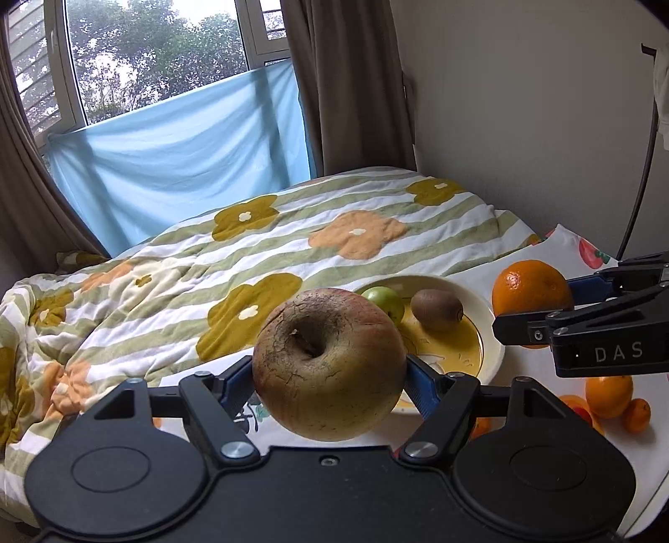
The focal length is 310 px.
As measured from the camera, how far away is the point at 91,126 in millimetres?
999

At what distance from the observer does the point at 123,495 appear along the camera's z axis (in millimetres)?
39

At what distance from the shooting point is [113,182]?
47.11 inches

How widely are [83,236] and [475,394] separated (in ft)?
5.67

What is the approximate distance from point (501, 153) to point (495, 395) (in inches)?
47.25

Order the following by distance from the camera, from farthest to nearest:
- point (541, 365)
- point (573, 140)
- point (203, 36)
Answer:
point (203, 36), point (573, 140), point (541, 365)

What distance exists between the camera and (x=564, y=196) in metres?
0.79

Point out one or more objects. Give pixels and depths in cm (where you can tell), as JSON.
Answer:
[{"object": "wrinkled brownish apple", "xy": [328, 364], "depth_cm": 11.5}, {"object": "wall", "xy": [523, 105], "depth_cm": 76.5}, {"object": "cream bowl", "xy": [491, 338]}]

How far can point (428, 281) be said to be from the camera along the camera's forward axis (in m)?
0.39

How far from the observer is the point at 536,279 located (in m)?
0.15

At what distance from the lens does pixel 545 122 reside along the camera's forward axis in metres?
0.72

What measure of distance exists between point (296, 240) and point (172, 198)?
86.1cm

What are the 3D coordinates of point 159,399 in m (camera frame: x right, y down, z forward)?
(-0.055, 0.036, 0.086)

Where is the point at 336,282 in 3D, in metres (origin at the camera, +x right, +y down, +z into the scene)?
(0.017, -0.017, 0.755)

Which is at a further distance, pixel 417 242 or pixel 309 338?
pixel 417 242

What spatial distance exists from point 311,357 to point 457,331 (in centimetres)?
27.1

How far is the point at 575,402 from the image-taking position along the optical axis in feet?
0.79

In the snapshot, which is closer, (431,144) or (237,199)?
(431,144)
